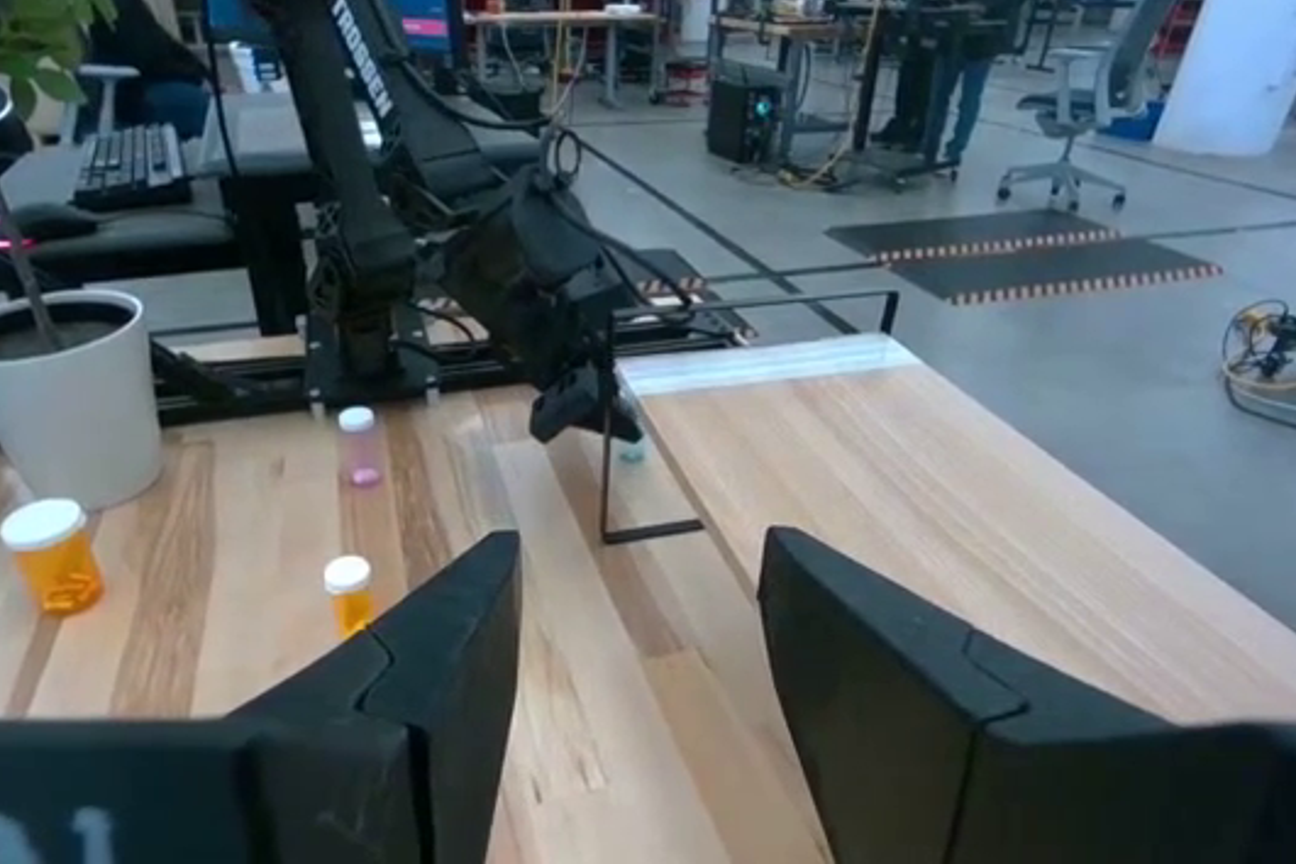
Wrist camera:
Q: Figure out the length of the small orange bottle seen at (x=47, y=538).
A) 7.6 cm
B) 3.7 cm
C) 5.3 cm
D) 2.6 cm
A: A)
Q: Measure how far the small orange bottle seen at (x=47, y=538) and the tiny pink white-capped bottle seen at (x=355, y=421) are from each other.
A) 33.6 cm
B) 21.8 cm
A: B)
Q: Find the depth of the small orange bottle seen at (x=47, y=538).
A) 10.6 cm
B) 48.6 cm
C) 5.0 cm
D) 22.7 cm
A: B)
